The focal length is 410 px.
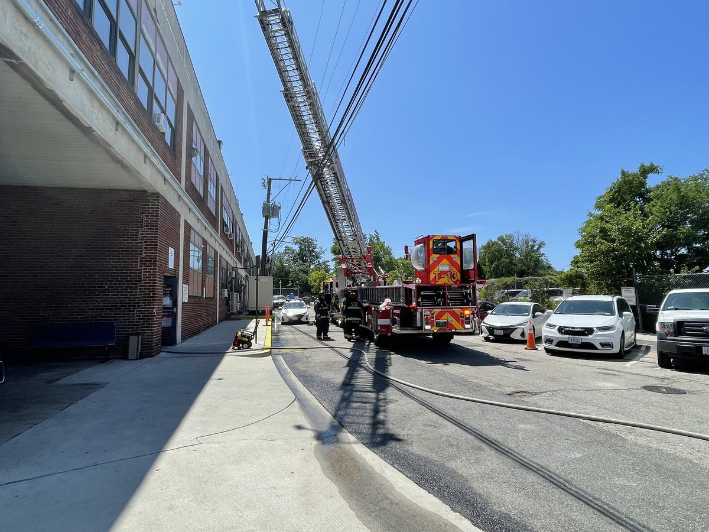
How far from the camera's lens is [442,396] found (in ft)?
21.2

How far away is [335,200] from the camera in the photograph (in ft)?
56.5

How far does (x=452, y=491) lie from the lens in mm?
3391

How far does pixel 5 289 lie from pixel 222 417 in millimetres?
7272

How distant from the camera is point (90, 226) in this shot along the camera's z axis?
9461mm

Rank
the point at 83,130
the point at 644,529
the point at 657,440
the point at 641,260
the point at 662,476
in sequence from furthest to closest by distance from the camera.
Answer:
1. the point at 641,260
2. the point at 83,130
3. the point at 657,440
4. the point at 662,476
5. the point at 644,529

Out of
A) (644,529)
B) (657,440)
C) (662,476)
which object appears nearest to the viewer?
(644,529)

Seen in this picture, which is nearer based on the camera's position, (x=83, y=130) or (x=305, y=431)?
(x=305, y=431)

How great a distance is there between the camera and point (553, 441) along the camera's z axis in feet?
14.6

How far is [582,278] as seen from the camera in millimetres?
18859

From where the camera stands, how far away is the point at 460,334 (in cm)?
1106

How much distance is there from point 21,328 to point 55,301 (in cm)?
83

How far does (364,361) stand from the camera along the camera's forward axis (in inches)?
396

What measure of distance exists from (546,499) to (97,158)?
28.1 ft

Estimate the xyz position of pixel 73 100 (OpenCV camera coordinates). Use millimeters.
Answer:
(-3854, -2266, 5691)

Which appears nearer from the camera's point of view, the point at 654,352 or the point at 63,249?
the point at 63,249

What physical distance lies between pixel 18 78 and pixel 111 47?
3.25 metres

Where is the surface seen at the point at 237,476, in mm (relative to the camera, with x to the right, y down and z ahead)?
(-1008, 1810, 3564)

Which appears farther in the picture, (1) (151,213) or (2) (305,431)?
(1) (151,213)

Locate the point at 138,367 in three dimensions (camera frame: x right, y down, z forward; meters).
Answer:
(-4.44, 2.09, 8.54)

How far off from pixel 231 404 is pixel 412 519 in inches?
142

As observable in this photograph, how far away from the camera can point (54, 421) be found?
4895 millimetres

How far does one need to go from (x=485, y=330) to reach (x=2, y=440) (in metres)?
14.0
